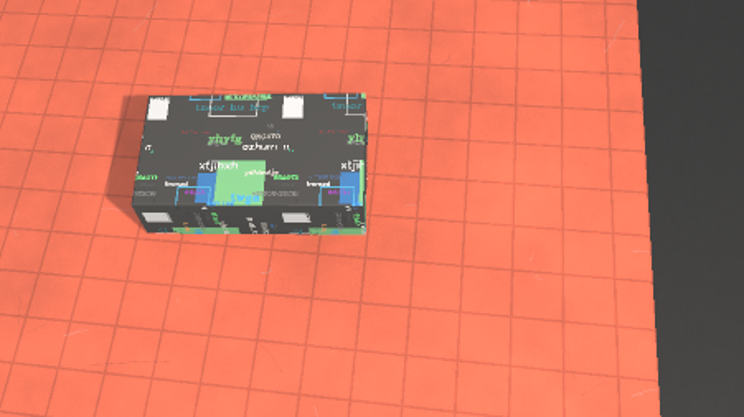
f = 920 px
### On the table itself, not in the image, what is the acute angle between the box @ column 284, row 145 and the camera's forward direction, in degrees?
85 degrees

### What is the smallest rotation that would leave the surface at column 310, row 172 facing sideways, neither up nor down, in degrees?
90 degrees

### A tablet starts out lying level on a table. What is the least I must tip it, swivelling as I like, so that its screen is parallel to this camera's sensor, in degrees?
26 degrees

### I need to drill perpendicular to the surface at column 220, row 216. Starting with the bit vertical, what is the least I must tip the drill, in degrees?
90 degrees

